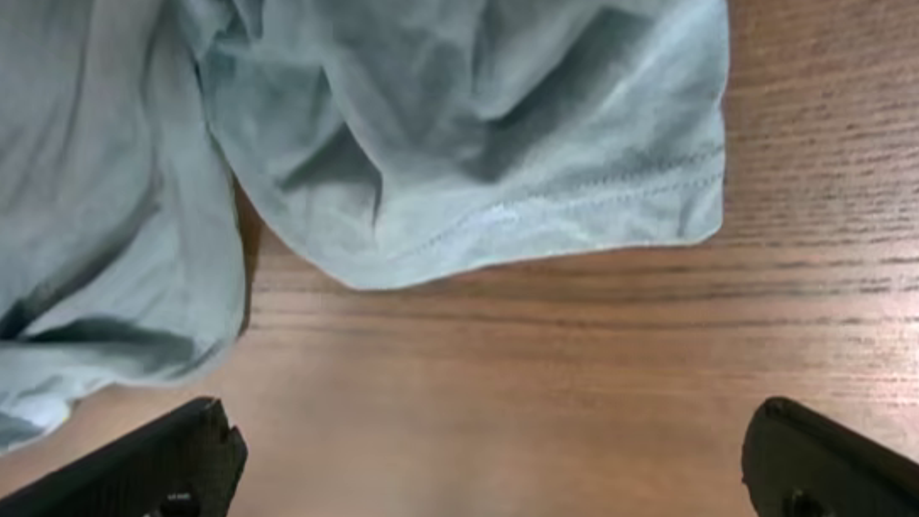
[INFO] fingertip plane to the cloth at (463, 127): 0.064 m
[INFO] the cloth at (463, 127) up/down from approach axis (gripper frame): Up 0.051 m
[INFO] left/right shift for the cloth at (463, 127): Left 0.007 m
